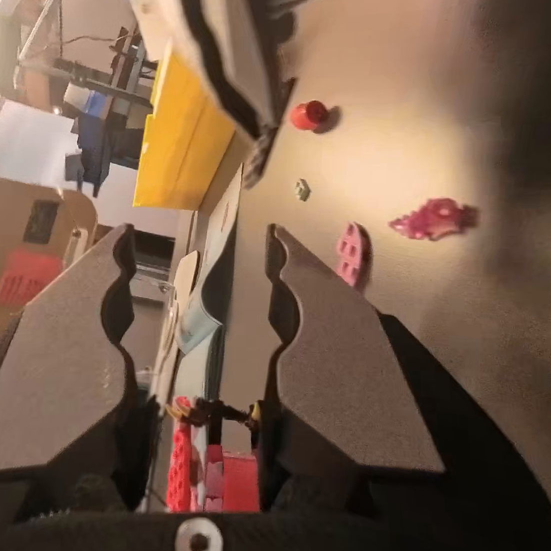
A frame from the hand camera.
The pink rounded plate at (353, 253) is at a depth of 18.5 cm.
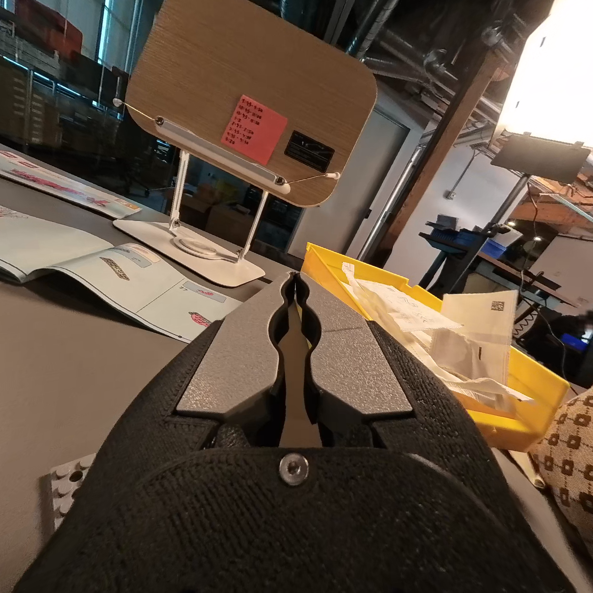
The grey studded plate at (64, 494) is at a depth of 10.8 cm.
